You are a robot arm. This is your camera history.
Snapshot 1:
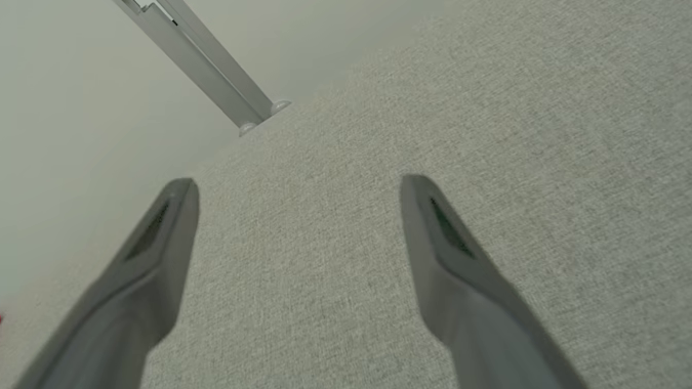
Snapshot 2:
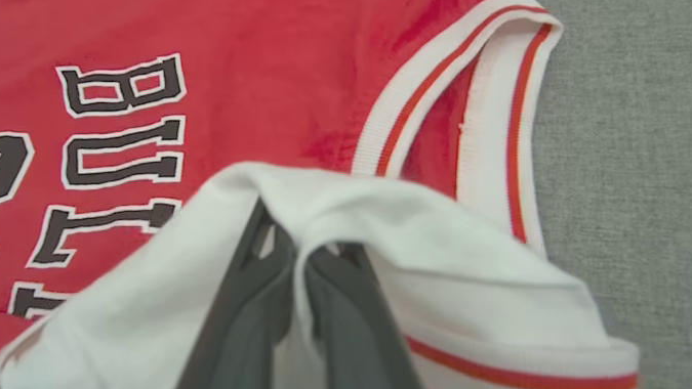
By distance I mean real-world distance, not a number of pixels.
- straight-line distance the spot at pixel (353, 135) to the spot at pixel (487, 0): 71 mm
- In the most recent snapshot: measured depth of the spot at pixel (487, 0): 184 mm
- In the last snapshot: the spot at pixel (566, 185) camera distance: 167 mm
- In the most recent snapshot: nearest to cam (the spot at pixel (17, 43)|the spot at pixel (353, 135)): the spot at pixel (353, 135)
